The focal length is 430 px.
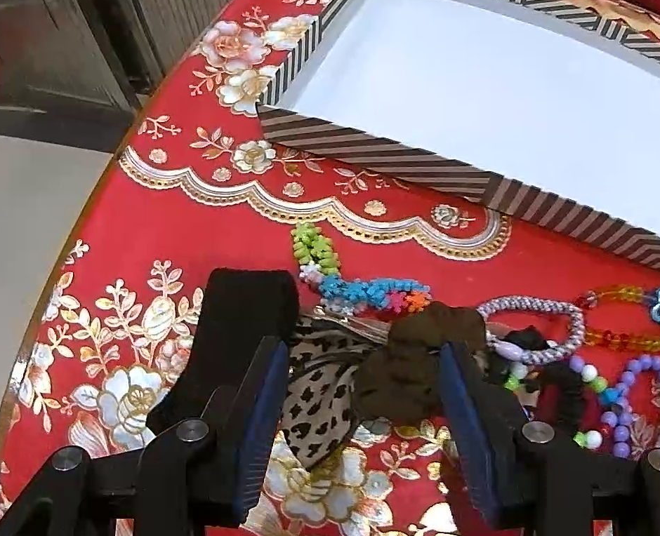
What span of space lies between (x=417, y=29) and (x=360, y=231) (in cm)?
20.0

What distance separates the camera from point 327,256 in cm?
23.3

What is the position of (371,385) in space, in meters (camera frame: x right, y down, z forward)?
(0.018, 0.051, 0.182)

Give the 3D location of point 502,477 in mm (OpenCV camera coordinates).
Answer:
(31, 39, 69)

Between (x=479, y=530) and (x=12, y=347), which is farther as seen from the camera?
(x=12, y=347)

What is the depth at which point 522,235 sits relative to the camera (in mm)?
241

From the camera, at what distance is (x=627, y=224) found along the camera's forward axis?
0.20m

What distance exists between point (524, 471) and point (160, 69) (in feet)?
4.53

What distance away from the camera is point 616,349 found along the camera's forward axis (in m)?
0.21

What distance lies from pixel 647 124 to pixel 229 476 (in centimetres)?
37.5

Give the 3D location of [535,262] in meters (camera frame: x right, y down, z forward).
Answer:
(0.120, -0.003, 0.234)

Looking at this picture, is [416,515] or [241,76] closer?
[416,515]

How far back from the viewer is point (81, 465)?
70 mm

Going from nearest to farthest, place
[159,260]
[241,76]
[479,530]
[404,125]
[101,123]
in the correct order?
1. [479,530]
2. [159,260]
3. [404,125]
4. [241,76]
5. [101,123]

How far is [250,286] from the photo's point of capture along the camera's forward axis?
0.20 meters

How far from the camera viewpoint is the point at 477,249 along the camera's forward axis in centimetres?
24.0

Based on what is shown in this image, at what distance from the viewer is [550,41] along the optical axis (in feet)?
1.02

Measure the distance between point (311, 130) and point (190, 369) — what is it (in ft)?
0.49

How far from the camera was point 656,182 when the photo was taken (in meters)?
0.25

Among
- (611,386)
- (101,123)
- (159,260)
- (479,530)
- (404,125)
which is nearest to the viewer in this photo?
(479,530)

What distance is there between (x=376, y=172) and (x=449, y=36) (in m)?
0.16

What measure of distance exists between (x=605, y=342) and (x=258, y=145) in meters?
0.25
